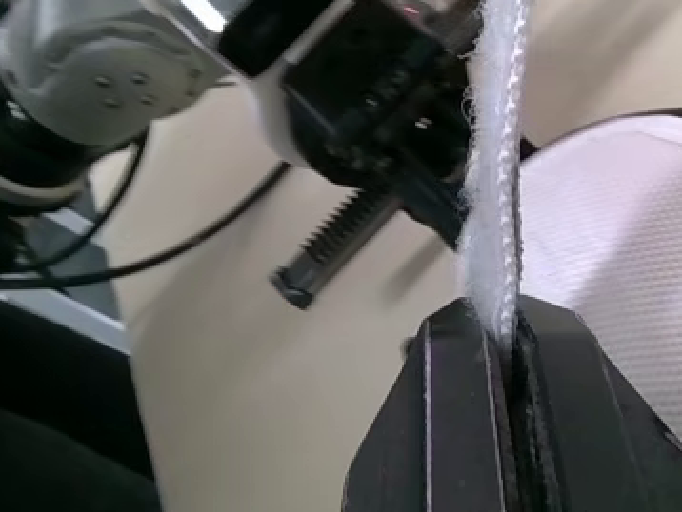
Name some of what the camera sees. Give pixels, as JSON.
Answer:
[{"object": "white strap", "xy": [511, 96]}]

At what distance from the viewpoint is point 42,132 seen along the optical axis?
0.284m

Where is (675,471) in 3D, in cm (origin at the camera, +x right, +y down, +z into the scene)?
(3.0, 1.9, 6.2)

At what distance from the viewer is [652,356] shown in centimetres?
11.4

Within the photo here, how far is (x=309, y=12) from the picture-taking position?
17.5 centimetres

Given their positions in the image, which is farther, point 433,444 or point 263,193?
point 263,193

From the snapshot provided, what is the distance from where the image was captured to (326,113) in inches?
7.17

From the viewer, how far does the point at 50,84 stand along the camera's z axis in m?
0.258

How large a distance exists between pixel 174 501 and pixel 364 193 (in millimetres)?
164

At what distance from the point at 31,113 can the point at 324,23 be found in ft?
0.448

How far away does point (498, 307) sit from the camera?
80mm

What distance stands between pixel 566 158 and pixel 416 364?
11.4 cm

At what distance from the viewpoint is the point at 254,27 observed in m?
0.161

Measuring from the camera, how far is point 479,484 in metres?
0.062

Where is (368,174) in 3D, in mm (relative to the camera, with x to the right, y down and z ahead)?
(8, -22, 203)

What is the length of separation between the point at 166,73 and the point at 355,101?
0.330 feet

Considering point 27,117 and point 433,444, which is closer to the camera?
point 433,444
